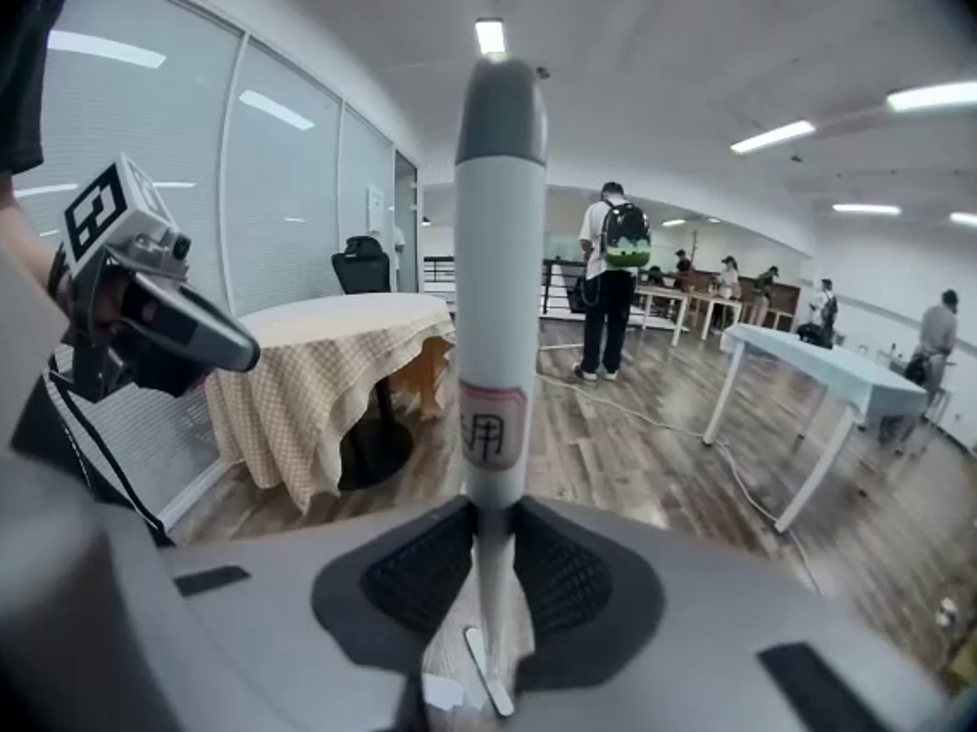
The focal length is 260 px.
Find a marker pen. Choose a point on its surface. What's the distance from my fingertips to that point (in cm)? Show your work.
Where the fingertips would meet: at (481, 491), depth ≈ 10.7 cm
Marker pen: at (500, 264), depth ≈ 6.6 cm
Ahead = object depth - fingertip depth = 6.6 - 10.7 = -4.1 cm
Right of the fingertips ≈ 0.8 cm
Down from the fingertips ≈ -8.1 cm
Total distance = √(ahead² + right² + down²) = √((-4.1)² + 0.8² + (-8.1)²) = 9.1 cm
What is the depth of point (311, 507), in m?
0.903
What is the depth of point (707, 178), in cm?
300.2
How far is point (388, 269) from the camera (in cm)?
167.0
